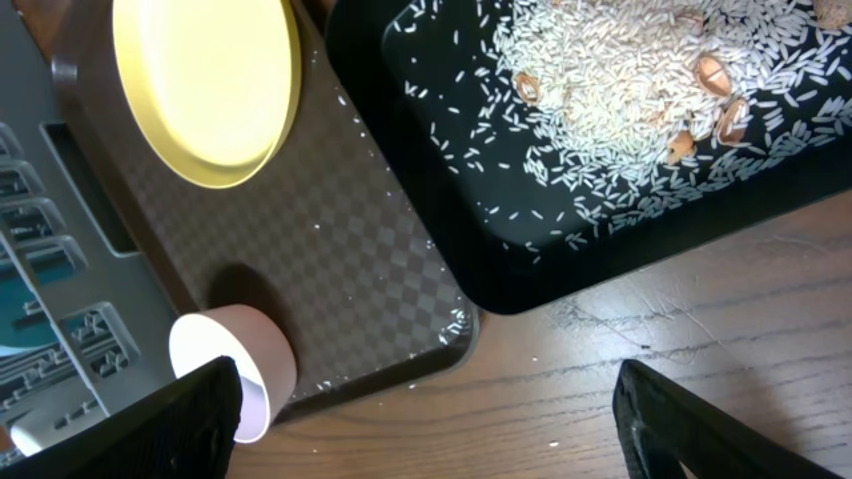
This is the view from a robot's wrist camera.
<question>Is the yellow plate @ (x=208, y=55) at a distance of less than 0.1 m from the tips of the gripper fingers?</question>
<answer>no</answer>
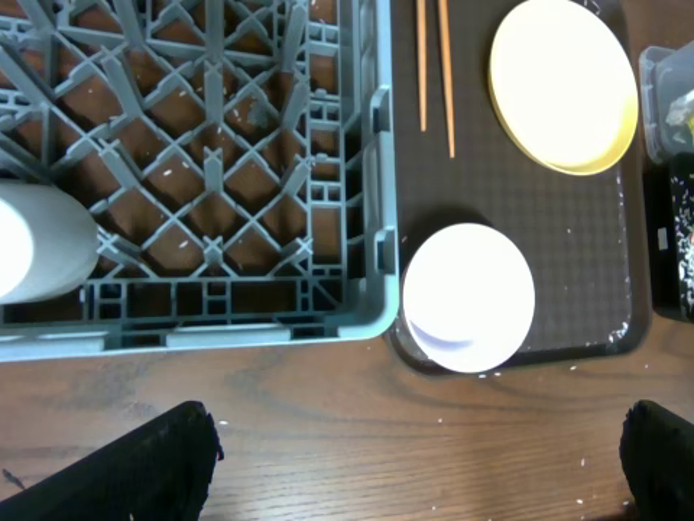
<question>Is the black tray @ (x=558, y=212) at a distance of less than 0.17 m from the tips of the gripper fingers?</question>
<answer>no</answer>
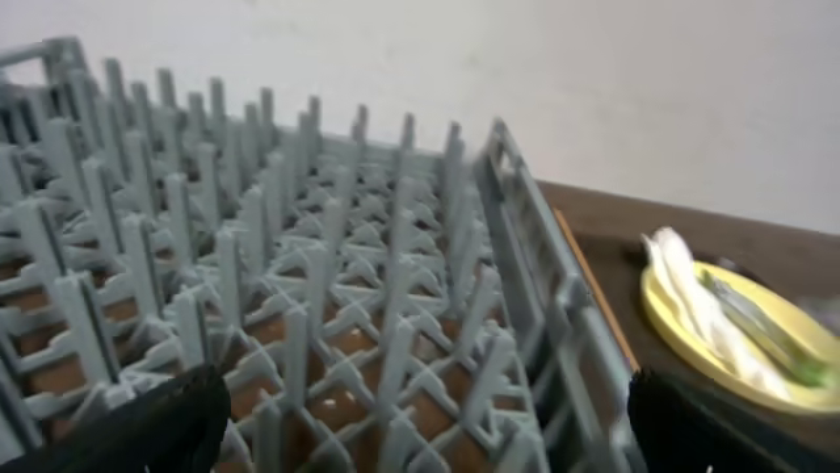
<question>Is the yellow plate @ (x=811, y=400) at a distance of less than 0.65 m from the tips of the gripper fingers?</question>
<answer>yes</answer>
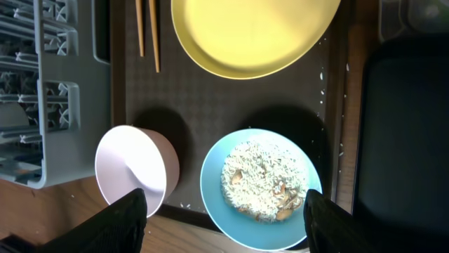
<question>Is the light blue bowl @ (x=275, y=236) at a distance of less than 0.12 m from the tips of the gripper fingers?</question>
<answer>no</answer>
